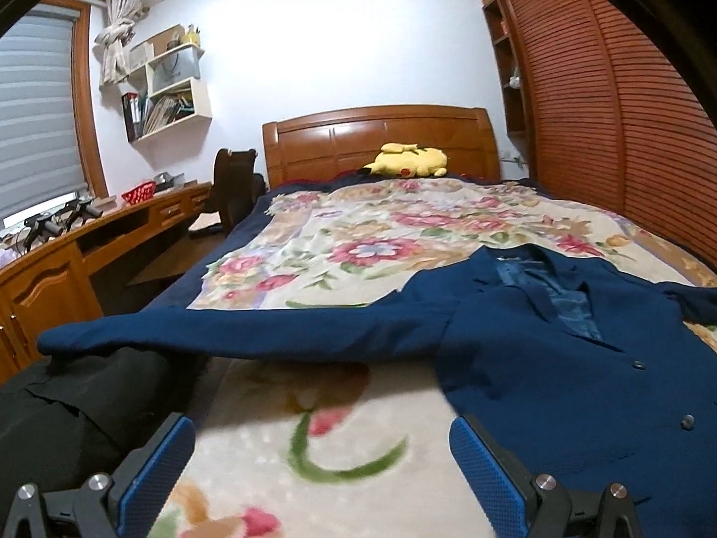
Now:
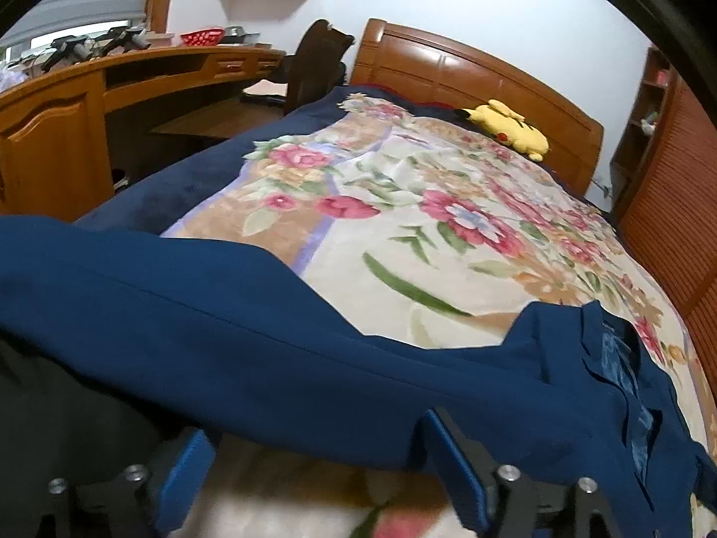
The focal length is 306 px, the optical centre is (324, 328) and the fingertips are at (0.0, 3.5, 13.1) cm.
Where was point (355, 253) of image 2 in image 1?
[280, 303]
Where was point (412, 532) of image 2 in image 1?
[336, 418]
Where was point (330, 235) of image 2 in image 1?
[265, 301]
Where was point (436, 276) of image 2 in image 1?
[337, 294]
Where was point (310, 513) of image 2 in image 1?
[266, 424]
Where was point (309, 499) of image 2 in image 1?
[265, 417]
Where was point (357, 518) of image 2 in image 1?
[296, 420]
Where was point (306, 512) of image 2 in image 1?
[264, 423]
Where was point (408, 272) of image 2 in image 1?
[316, 299]
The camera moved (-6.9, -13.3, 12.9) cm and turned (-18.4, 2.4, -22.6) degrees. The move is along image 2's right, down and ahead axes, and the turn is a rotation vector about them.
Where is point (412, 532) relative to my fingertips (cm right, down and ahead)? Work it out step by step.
In image 1: (336, 418)
Lens distortion: too large to triangulate
Estimated depth ≈ 14.9 cm
Right of the camera ≈ 5.4 cm
Down from the camera ≈ 12.4 cm
From the fingertips = (right, down, depth) - fingertips = (5.4, 12.4, 14.9) - (0.0, 3.5, 13.1) = (5.4, 8.9, 1.8) cm
Between the fingers? no
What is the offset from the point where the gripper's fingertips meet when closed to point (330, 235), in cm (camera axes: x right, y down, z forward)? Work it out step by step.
In image 1: (265, 301)
Lens distortion: small
Corrected for the turn = (265, 301) rotated by (18.4, -2.4, 22.6) degrees = (283, 171)
Shift in y = 171 - 235 = -64 px
Pixels from centre = 171 - 328 = -157 px
Depth = (focal length · move down - pixels from centre · move ahead) / shift = (306 · (-13.3) - (-157) · 12.9) / (-64) = (-4069.8 - (-2025.3)) / (-64) = -2044.5 / (-64) = 31.9 cm
Right of the camera ≈ 0.7 cm
Down from the camera ≈ -10.1 cm
From the fingertips = (right, down, depth) - fingertips = (0.7, -10.1, 31.9) - (0.0, 3.5, 13.1) = (0.7, -13.6, 18.8) cm
Between the fingers? no
